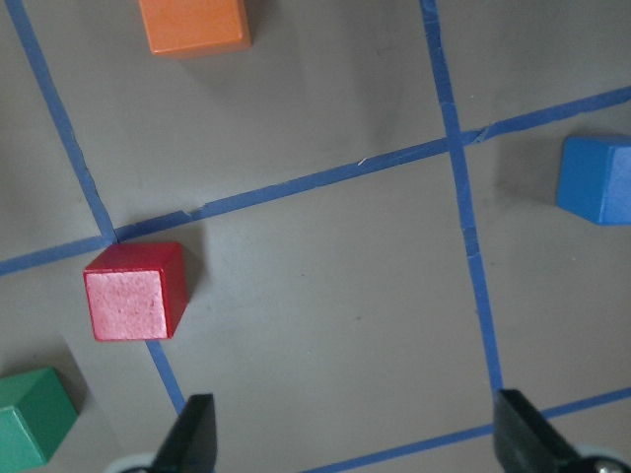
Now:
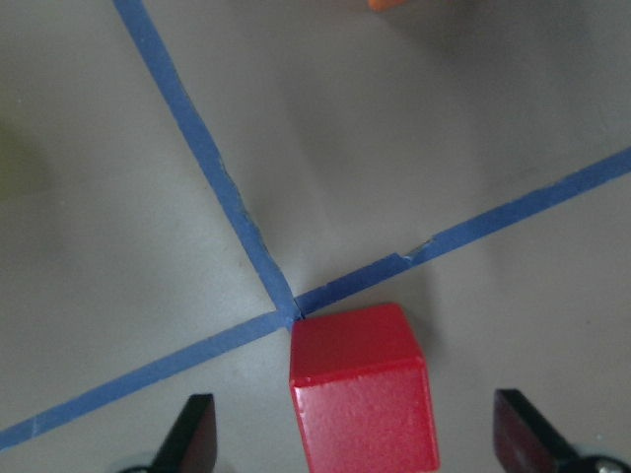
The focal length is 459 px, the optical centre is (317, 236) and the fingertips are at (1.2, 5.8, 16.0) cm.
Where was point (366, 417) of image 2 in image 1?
[127, 298]
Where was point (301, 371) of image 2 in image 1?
[94, 266]
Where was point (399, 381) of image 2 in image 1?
[149, 279]
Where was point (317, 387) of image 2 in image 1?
[100, 275]
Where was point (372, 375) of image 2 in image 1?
[133, 273]
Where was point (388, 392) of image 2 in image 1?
[142, 285]
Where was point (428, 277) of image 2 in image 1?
[201, 229]
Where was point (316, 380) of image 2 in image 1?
[100, 271]
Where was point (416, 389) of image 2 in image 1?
[158, 285]
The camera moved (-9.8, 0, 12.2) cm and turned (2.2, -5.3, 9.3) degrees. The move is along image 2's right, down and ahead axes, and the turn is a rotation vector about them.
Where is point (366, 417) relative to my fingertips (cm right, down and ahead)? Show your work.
In image 1: (127, 298)
Lens distortion: small
Corrected for the turn = (127, 298) rotated by (-2.2, 5.3, -9.3) degrees = (187, 340)
Parallax in x = 187 − 366 = -179 px
Pixels from centre = 187 − 317 = -130 px
Depth = (focal length × move right − pixels from centre × move ahead) ÷ parallax = (459 × (-9.8) − (-130) × 12.2) ÷ (-179) = (-4498.2 − (-1586)) ÷ (-179) = -2912.2 ÷ (-179) = 16.3 cm
Right of the camera = (x − centre x) × depth ÷ focal length = (366 − 317) × 16.3 ÷ 459 = 1.7 cm
Down from the camera = (y − centre y) × depth ÷ focal length = (417 − 236) × 16.3 ÷ 459 = 6.4 cm
From the fingertips = (right, down, depth) − fingertips = (1.7, 6.4, 16.3) − (1.2, 5.8, 16.0) = (0.5, 0.6, 0.3) cm
Between the fingers? yes
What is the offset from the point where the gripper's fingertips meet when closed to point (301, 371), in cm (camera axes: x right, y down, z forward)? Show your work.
In image 1: (94, 266)
Lens distortion: small
Corrected for the turn = (94, 266) rotated by (-2.2, 5.3, -9.3) degrees = (152, 313)
Parallax in x = 152 − 301 = -149 px
Pixels from centre = 152 − 317 = -165 px
Depth = (focal length × move right − pixels from centre × move ahead) ÷ parallax = (459 × (-9.8) − (-165) × 12.2) ÷ (-149) = (-4498.2 − (-2013)) ÷ (-149) = -2485.2 ÷ (-149) = 16.7 cm
Right of the camera = (x − centre x) × depth ÷ focal length = (301 − 317) × 16.7 ÷ 459 = -0.6 cm
Down from the camera = (y − centre y) × depth ÷ focal length = (371 − 236) × 16.7 ÷ 459 = 4.9 cm
From the fingertips = (right, down, depth) − fingertips = (-0.6, 4.9, 16.7) − (1.2, 5.8, 16.0) = (-1.8, -0.9, 0.7) cm
Between the fingers? maybe
